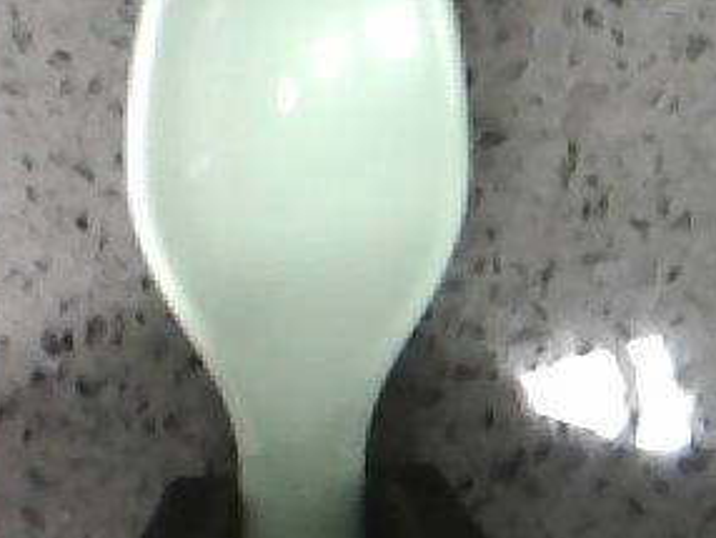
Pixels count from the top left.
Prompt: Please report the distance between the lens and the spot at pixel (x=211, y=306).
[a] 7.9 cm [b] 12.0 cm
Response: [b]

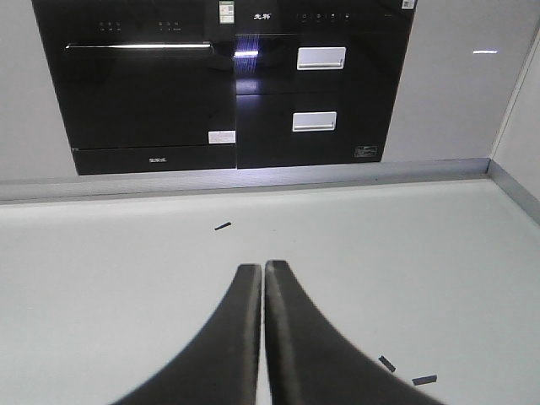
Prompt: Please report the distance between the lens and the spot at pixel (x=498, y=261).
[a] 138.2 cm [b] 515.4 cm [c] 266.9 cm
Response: [a]

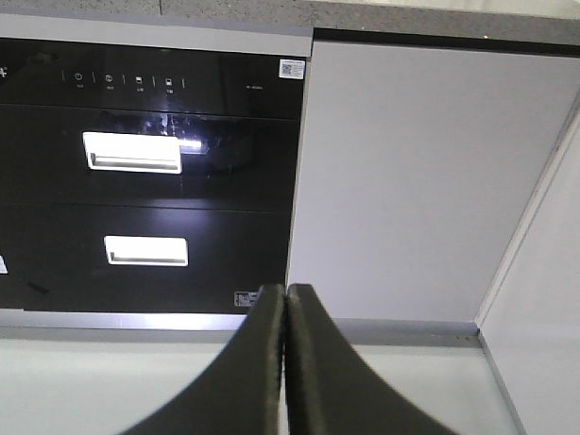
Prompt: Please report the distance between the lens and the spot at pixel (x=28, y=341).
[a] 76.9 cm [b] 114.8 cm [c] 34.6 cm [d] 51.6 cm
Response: [b]

